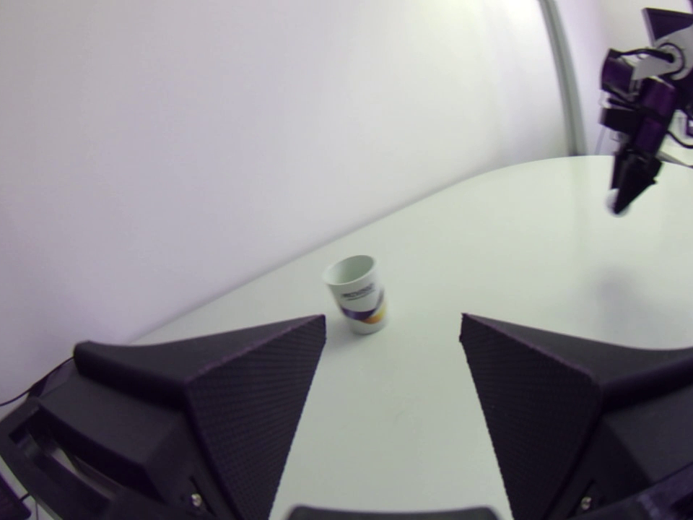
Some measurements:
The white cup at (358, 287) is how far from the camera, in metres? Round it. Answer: 0.44 m
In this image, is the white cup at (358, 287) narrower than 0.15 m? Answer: yes
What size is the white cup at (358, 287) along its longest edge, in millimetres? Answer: 122 mm
